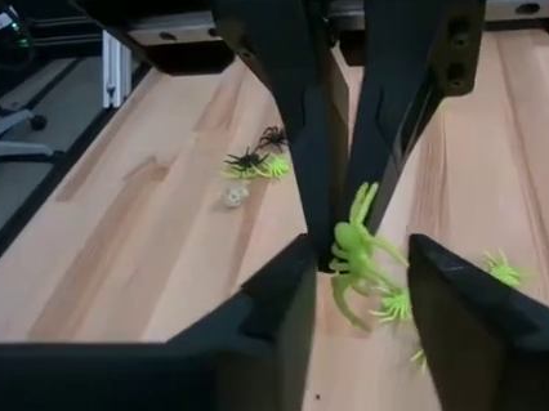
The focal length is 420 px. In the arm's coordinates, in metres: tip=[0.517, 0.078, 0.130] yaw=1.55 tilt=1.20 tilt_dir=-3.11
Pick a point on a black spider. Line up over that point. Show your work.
Black spider: pixel (275, 138)
Spot straight below the gripper: (371, 257)
Error right in the image ≈ -0.074 m
Error up in the image ≈ 0.217 m
Image right, in the arm's axes = (cos(yaw), sin(yaw)) = (cos(1.55), sin(1.55)) = (0.021, 1.000)
Image up, in the arm's axes = (-sin(yaw), cos(yaw)) = (-1.000, 0.021)
Move = error right · image right + error up · image up = -0.074 · (0.021, 1.000) + 0.217 · (-1.000, 0.021) = (-0.219, -0.069) m
New position = tip + move = (0.517, 0.078) + (-0.219, -0.069) = (0.298, 0.009) m
Length of the move = √((-0.219)² + (-0.069)²) = 0.230 m
Lined up before moving (within 0.02 m)? 0.230 ≥ 0.02, so no
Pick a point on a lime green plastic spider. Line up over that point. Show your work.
Lime green plastic spider: pixel (501, 264)
Spot straight below the gripper: (371, 257)
Error right in the image ≈ 0.071 m
Error up in the image ≈ 0.081 m
Image right, in the arm's axes = (cos(yaw), sin(yaw)) = (cos(1.55), sin(1.55)) = (0.021, 1.000)
Image up, in the arm's axes = (-sin(yaw), cos(yaw)) = (-1.000, 0.021)
Move = error right · image right + error up · image up = 0.071 · (0.021, 1.000) + 0.081 · (-1.000, 0.021) = (-0.080, 0.073) m
New position = tip + move = (0.517, 0.078) + (-0.080, 0.073) = (0.437, 0.151) m
Length of the move = √((-0.080)² + 0.073²) = 0.108 m
Lined up before moving (within 0.02 m)? 0.108 ≥ 0.02, so no
